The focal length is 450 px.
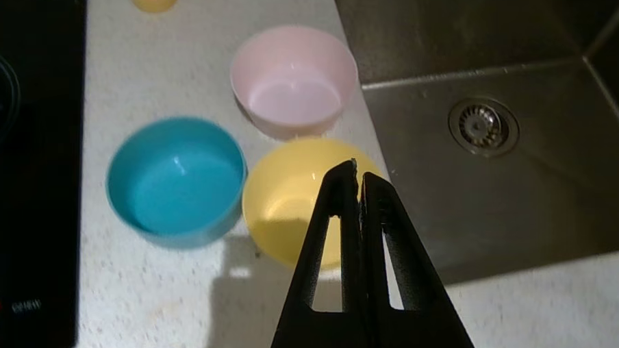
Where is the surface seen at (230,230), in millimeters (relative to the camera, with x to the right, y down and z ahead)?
(-72, 52, 403)

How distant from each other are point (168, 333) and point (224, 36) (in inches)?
12.76

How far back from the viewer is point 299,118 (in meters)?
0.46

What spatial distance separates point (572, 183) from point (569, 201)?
0.03 metres

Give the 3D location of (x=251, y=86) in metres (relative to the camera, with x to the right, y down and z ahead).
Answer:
(-0.060, -0.090, 0.465)

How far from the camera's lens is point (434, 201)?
0.68 metres

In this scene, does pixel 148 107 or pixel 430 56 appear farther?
pixel 430 56

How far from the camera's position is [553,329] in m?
0.37

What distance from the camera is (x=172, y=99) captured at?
1.525ft

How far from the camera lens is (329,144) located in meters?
0.40

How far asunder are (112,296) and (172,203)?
9.5cm

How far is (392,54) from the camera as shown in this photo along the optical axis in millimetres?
710

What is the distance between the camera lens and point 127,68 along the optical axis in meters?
0.48

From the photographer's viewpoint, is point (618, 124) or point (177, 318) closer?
point (177, 318)

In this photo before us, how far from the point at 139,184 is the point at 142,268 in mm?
77

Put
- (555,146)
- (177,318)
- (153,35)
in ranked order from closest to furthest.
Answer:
(177,318) < (153,35) < (555,146)

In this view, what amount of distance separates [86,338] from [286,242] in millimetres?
186

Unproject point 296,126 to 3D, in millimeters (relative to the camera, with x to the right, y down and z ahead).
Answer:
(-13, -44, 418)

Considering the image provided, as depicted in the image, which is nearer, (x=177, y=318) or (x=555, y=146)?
(x=177, y=318)

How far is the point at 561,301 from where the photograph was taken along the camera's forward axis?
0.38 meters

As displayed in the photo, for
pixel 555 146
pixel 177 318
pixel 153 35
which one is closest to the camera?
pixel 177 318

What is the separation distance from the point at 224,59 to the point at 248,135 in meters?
0.10

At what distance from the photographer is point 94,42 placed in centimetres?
49.4
